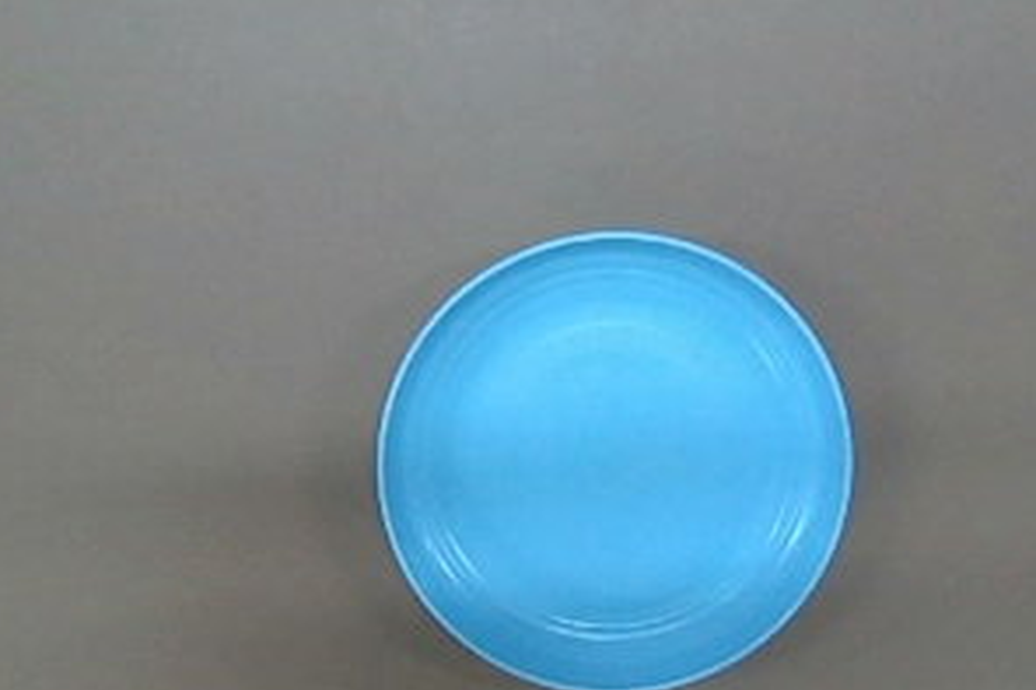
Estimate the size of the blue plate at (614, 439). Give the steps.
True span ≈ 19.5 cm
Opposite edges: (450, 629), (779, 300)
Span in pixels = √((779 - 450)² + (629 - 300)²) = 465 px
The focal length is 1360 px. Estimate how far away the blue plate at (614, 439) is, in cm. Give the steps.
Distance = focal length × true span / span in pixels = 1360 × 19.5 / 465 = 57.0 cm
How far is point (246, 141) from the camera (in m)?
0.570
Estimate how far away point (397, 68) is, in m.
0.566
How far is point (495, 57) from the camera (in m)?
0.565
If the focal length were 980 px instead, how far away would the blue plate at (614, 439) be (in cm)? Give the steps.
Distance = focal length × true span / span in pixels = 980 × 19.5 / 465 = 41.1 cm
